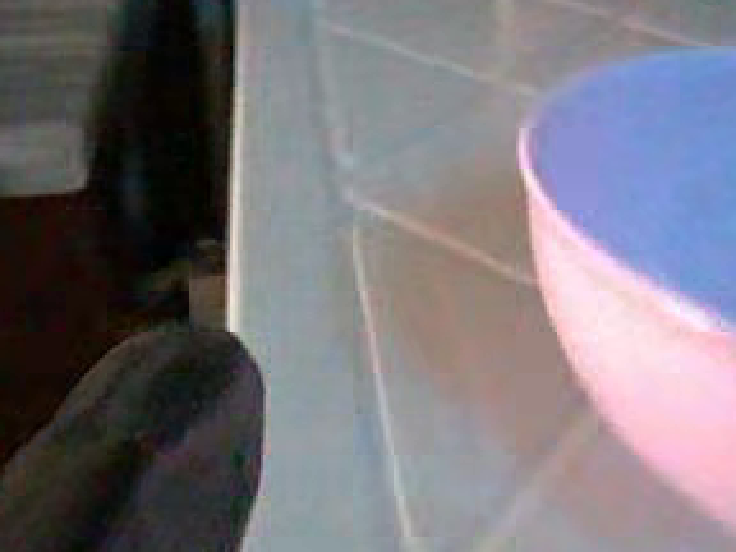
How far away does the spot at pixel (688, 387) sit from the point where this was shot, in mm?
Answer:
148mm
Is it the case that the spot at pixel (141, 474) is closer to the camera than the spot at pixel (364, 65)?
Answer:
yep
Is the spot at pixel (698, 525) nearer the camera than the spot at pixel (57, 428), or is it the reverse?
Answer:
the spot at pixel (57, 428)
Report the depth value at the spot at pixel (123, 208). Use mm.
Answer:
399mm
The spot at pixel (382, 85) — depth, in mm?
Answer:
383mm
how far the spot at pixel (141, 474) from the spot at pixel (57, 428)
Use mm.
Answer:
10mm
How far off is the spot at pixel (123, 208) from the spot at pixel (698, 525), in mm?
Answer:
271mm
